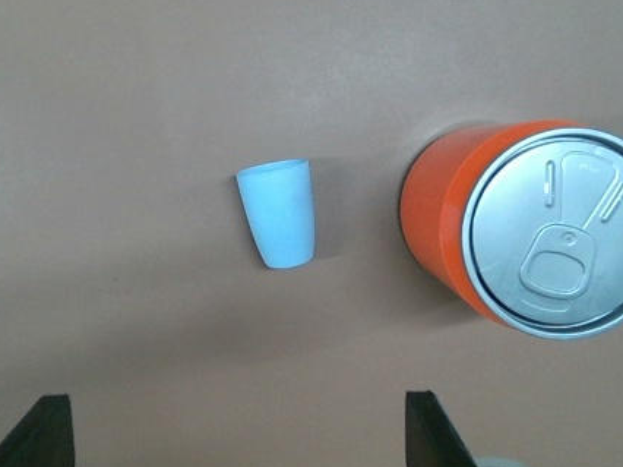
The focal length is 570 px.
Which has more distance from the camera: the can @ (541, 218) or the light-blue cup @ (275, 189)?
The light-blue cup.
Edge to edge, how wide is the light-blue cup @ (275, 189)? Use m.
0.070 metres.
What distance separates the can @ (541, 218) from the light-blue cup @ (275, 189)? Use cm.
24.5 centimetres.
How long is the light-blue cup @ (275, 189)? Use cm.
11.2 centimetres.
